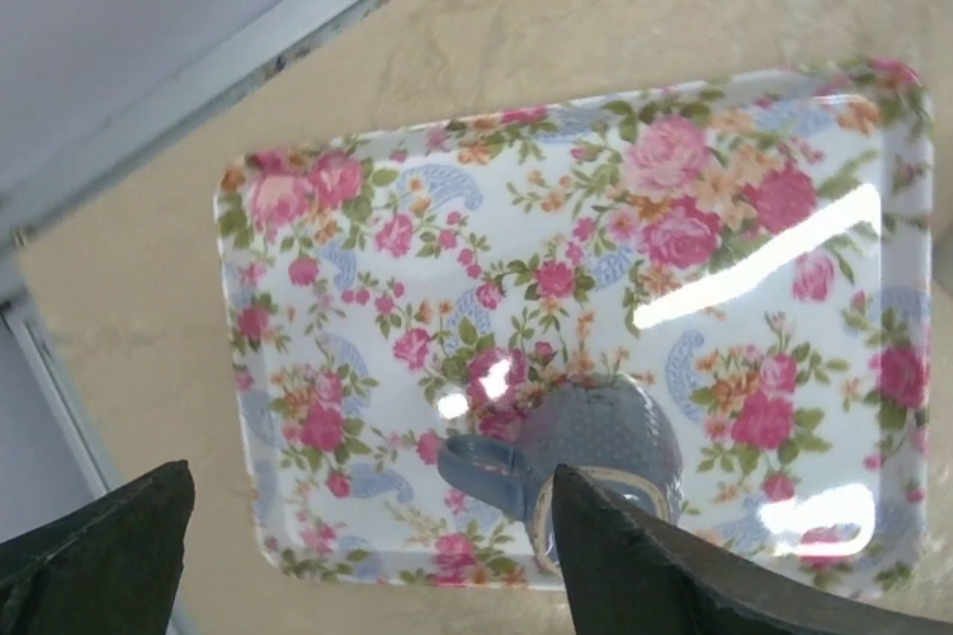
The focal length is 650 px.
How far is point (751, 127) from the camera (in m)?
0.259
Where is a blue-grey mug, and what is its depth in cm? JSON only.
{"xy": [597, 429], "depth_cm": 23.6}
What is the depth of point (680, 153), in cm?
26.7
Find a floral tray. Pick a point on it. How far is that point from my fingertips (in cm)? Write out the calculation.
Where the fingertips would meet: pixel (371, 474), depth ≈ 14.8 cm
Floral tray: pixel (670, 234), depth ≈ 27.3 cm
Ahead = object depth - fingertip depth = 27.3 - 14.8 = 12.5 cm
Right of the fingertips ≈ 11.9 cm
Down from the fingertips ≈ -8.0 cm
Distance = √(ahead² + right² + down²) = √(12.5² + 11.9² + (-8.0)²) = 19.0 cm
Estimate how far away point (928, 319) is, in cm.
24.1
